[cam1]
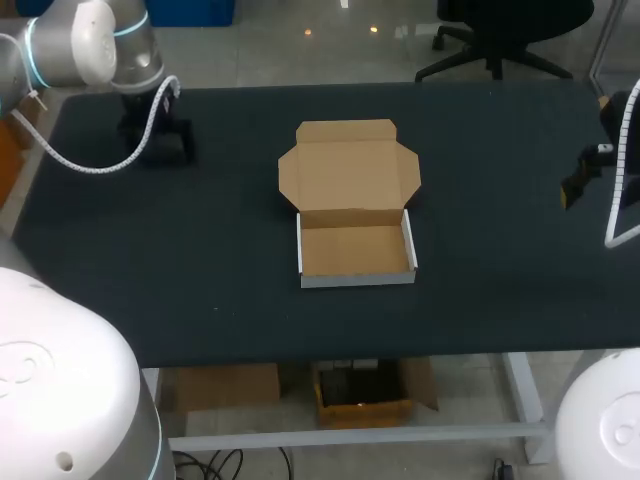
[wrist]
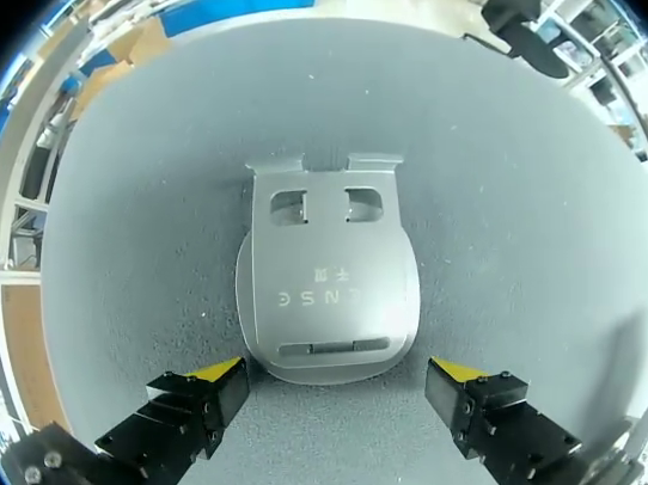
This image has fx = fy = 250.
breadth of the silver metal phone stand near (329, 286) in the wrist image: 9 cm.
